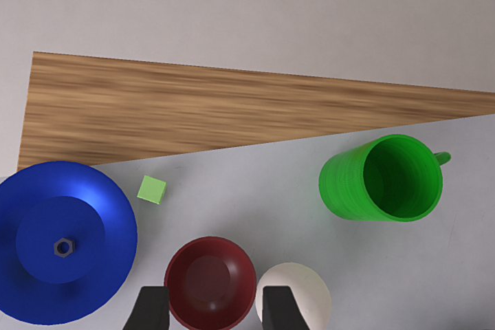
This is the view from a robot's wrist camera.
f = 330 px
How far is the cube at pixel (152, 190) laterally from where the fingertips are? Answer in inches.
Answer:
About 2.3 inches to the left.
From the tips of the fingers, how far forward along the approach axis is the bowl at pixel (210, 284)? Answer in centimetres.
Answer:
19.6 centimetres in the pointing direction.
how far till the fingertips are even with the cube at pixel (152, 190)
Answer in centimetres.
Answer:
20.3 centimetres in the pointing direction.
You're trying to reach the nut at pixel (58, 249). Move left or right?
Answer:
The answer is left.
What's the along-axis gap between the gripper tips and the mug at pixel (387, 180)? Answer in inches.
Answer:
Approx. 9.6 inches.
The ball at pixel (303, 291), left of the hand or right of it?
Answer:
right
